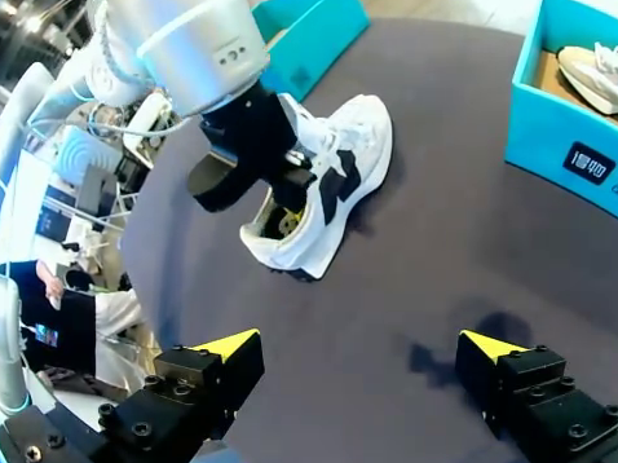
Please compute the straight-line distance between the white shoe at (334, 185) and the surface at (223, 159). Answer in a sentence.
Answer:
The white shoe at (334, 185) and the surface at (223, 159) are 141 mm apart.
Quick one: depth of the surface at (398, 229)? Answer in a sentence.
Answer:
Relative to the camera, the surface at (398, 229) sits at a depth of 337 mm.
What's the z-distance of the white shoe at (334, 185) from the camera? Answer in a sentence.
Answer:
The white shoe at (334, 185) lies at roughly 326 mm from the camera.
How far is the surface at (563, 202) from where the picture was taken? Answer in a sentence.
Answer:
From the lens, the surface at (563, 202) is about 225 mm away.
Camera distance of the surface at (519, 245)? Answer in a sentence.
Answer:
The camera is separated from the surface at (519, 245) by 248 mm.
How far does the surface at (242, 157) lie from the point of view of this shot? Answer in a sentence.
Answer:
The depth of the surface at (242, 157) is 227 mm.
